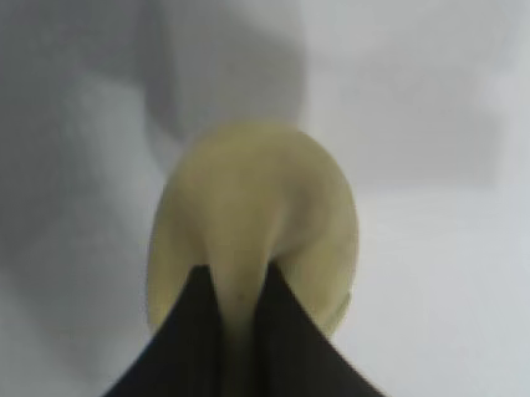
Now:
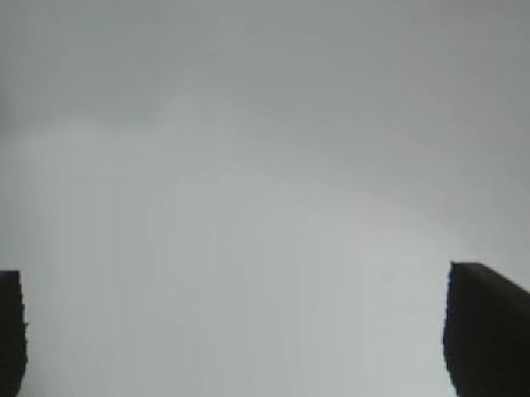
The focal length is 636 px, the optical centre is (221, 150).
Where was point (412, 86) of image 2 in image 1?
out of view
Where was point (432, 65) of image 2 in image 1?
out of view
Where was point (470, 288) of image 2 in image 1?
on the gripper
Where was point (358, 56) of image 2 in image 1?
out of view
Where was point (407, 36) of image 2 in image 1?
out of view
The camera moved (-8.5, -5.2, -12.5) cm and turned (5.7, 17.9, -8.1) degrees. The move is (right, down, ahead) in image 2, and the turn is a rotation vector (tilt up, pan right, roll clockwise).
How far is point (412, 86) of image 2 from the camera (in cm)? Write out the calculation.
Match in image 1: out of view, so can't triangulate
Estimated depth ≈ 31.7 cm
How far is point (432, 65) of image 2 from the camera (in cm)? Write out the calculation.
Match in image 1: out of view, so can't triangulate
Estimated depth ≈ 31.6 cm
